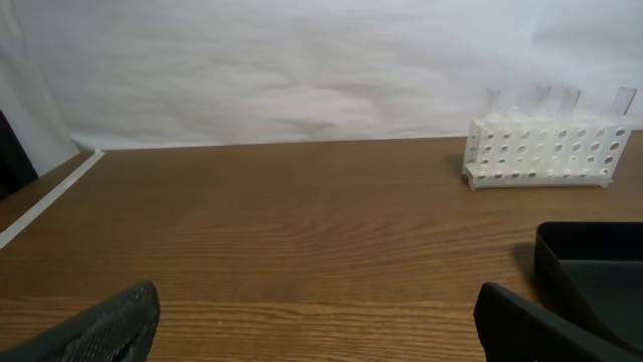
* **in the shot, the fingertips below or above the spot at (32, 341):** above
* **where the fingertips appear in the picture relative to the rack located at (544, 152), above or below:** below
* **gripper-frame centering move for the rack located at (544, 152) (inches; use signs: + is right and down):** 10.7, 3.0
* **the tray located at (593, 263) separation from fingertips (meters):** 0.354
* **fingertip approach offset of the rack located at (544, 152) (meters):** 0.331
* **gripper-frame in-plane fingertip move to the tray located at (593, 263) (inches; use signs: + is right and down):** 10.3, 5.5
